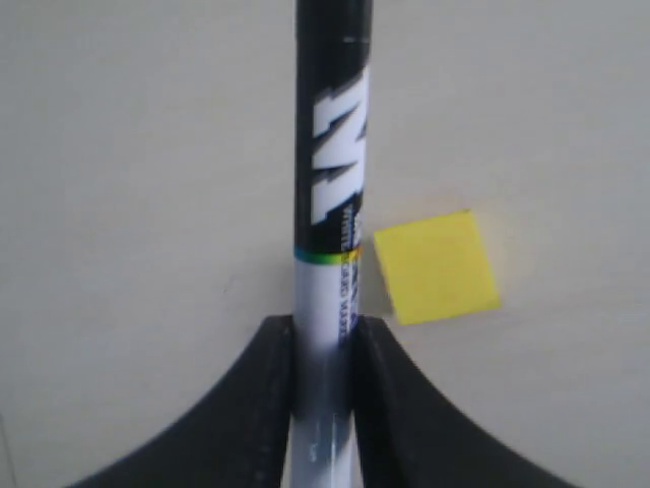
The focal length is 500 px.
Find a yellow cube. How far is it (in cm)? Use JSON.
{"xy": [436, 266], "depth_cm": 29.5}
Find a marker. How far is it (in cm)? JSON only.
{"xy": [330, 203], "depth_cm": 9.0}
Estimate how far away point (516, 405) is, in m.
0.338
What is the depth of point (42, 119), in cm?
45.6
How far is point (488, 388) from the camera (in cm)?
34.3
